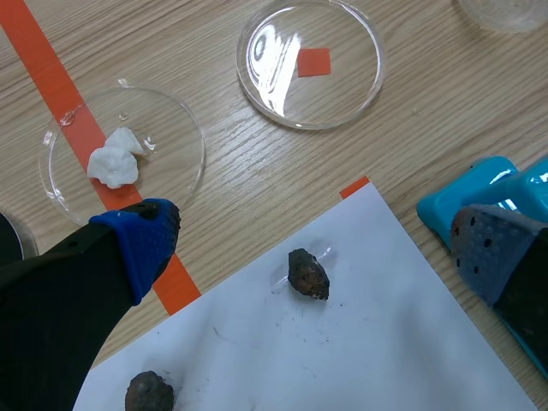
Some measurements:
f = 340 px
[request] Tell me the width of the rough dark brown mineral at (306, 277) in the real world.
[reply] about 20 mm
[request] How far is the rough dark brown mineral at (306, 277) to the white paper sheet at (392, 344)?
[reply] about 60 mm
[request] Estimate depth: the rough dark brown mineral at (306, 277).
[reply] about 175 mm
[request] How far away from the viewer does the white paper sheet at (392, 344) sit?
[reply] about 180 mm
